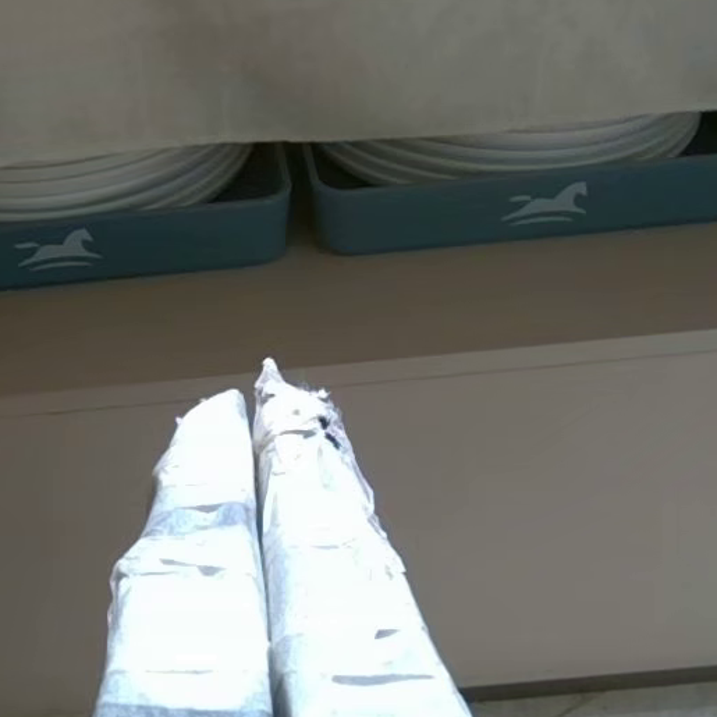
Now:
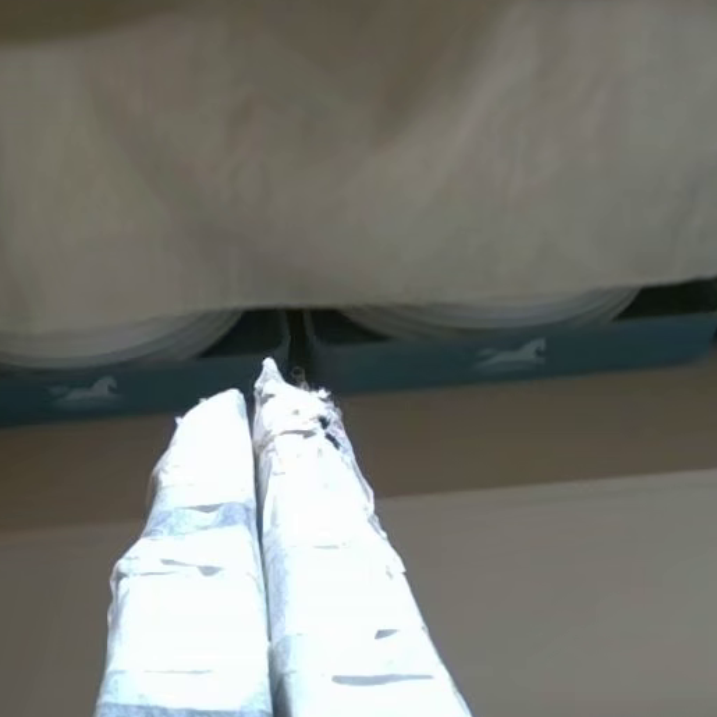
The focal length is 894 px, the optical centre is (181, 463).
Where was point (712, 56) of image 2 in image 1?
out of view
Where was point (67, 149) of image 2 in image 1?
out of view
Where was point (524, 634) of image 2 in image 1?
[558, 541]
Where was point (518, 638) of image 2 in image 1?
[551, 546]
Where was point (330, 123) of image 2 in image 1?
out of view
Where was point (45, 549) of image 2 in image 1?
[9, 423]
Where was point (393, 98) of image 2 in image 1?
out of view
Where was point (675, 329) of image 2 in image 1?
out of view
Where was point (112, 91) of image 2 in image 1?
out of view
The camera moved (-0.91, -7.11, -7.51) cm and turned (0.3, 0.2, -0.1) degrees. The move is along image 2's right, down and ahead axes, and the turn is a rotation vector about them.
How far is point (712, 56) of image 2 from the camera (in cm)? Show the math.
Match in image 1: out of view, so can't triangulate
Depth ≈ 43.1 cm
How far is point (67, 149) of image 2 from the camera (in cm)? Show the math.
Match in image 1: out of view, so can't triangulate
Depth ≈ 45.4 cm
